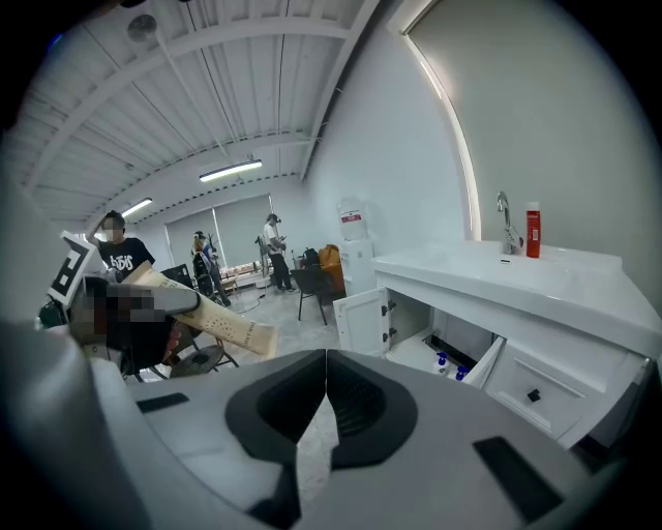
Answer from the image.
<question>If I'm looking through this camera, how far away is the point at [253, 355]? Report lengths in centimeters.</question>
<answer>135.0 cm</answer>
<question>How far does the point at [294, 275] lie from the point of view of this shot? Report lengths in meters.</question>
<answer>1.804 m</answer>
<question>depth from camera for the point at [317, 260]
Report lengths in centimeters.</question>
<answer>346.7 cm</answer>
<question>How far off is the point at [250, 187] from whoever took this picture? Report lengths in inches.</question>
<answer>145.6 in</answer>
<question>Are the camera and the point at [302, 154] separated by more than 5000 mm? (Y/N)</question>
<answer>N</answer>
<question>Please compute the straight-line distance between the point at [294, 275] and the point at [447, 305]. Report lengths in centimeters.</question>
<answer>158.5 cm</answer>
